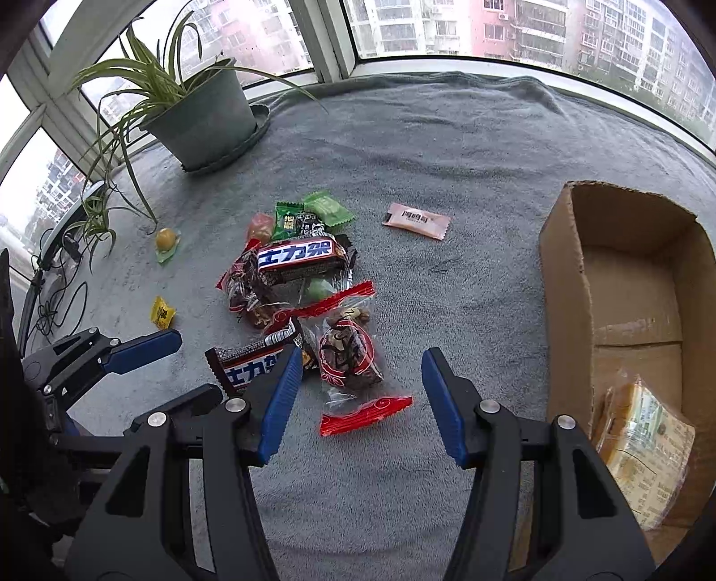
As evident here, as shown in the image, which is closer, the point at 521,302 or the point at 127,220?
the point at 521,302

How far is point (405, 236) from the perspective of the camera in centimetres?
20.4

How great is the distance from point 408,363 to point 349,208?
13.5 centimetres

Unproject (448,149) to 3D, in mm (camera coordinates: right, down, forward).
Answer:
(86, -130, 235)

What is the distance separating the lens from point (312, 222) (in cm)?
21.8

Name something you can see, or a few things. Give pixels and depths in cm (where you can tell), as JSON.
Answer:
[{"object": "cardboard box", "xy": [564, 277], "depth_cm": 12.2}, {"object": "clear red-edged snack packet", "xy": [354, 358]}]

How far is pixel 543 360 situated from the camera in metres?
0.143

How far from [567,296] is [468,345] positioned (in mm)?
69

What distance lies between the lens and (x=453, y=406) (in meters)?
0.075

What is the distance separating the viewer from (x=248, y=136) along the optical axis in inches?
12.34

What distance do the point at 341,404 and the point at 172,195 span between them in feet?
1.204

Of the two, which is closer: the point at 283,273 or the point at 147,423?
the point at 147,423

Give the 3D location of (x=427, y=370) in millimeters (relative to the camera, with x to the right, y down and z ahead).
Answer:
(27, 35, 103)

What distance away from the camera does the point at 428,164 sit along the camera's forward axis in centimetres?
22.8

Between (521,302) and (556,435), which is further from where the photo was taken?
(521,302)

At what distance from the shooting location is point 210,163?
0.982 ft

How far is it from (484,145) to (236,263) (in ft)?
0.824

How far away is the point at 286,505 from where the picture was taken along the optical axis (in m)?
0.135
